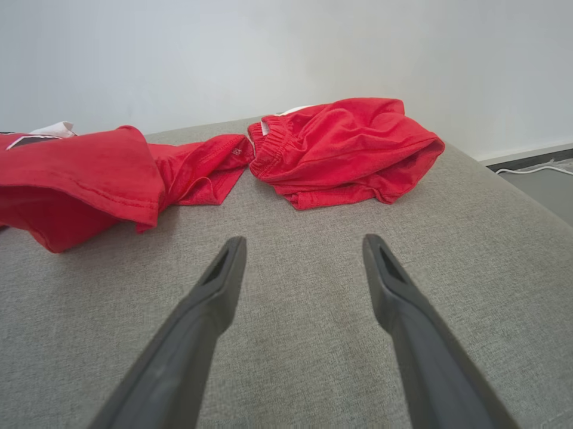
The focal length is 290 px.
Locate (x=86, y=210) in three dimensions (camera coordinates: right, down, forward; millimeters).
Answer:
(-148, -3, 230)

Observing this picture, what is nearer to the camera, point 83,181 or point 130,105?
point 83,181

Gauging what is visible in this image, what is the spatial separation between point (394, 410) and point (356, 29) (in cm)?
63.8

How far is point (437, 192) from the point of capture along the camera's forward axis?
10.16 inches

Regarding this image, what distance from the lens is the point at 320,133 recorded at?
25.5 centimetres

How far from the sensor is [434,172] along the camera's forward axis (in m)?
0.282

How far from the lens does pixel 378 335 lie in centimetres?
16.4

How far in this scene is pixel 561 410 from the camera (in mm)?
123

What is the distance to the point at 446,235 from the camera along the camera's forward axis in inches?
8.57

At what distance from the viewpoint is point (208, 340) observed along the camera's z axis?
0.251ft

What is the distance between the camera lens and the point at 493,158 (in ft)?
2.527

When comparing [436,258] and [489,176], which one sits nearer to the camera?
[436,258]

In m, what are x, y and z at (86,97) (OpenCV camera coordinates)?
(-0.358, -0.210, 0.566)

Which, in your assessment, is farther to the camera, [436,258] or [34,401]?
[436,258]

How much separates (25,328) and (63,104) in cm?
51.9

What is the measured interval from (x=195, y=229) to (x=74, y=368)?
117 millimetres

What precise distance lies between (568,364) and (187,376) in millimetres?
201

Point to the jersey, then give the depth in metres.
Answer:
(52, 173), 0.192 metres
